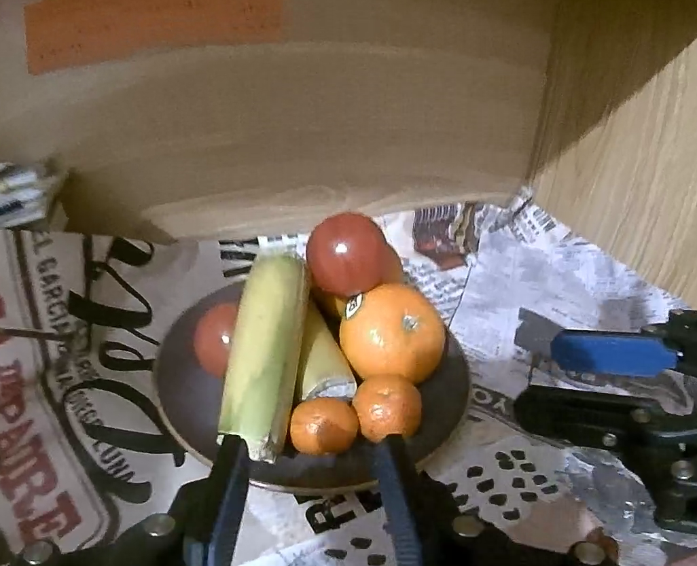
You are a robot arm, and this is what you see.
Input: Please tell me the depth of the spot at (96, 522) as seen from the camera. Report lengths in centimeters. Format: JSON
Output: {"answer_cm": 15.6}
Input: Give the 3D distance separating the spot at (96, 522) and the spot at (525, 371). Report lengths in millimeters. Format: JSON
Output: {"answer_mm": 295}
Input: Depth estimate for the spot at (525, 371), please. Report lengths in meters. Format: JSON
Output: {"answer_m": 0.286}
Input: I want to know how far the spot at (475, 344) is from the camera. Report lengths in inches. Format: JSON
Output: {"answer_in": 12.0}
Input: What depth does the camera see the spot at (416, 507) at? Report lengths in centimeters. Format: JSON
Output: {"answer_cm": 7.9}
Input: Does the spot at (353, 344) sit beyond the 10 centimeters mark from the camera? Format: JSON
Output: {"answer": true}
